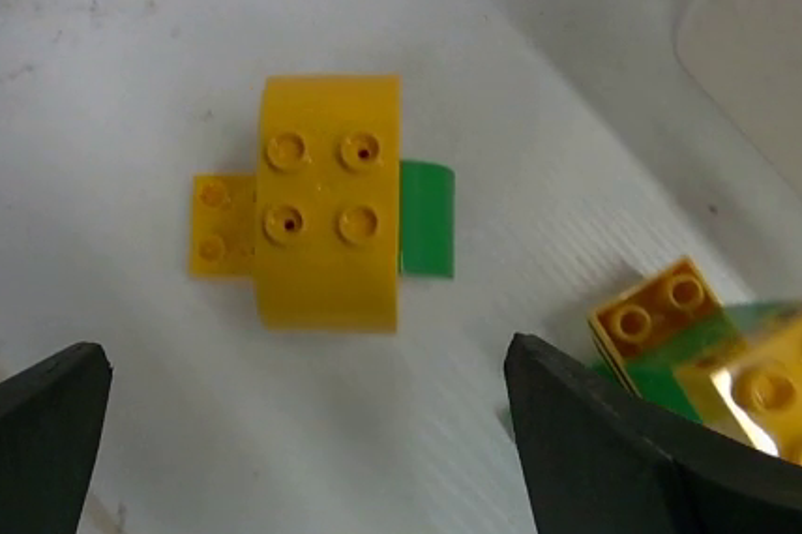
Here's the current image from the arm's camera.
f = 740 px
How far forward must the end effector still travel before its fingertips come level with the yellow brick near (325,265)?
Approx. 0.021 m.
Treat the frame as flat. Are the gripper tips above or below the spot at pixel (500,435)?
Above.
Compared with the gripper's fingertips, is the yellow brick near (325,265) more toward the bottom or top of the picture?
Top.
